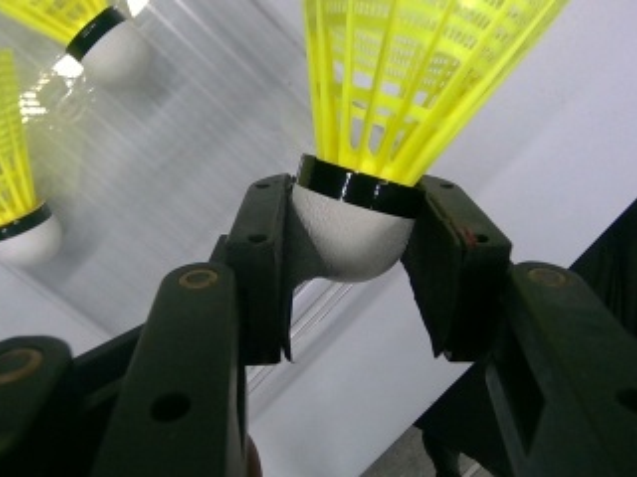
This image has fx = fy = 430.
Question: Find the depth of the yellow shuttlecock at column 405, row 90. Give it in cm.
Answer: around 8.4 centimetres

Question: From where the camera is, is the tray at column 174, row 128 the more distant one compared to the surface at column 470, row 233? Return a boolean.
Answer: true

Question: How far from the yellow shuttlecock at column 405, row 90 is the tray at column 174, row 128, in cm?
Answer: around 14.2 centimetres

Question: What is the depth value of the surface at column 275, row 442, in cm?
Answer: around 23.5 centimetres

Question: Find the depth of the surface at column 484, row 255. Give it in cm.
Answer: around 7.7 centimetres

